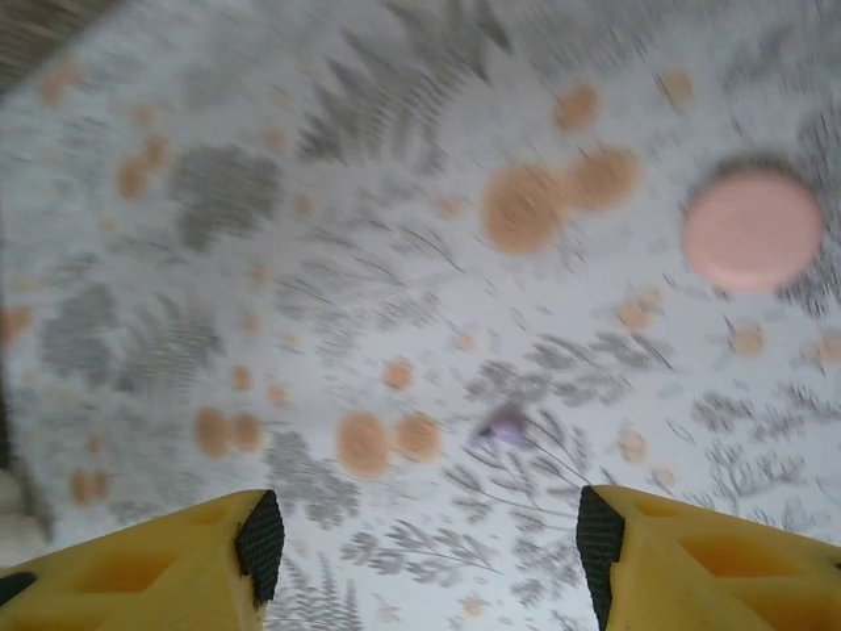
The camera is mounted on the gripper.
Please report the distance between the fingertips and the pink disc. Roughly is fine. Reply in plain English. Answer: Something like 181 mm.
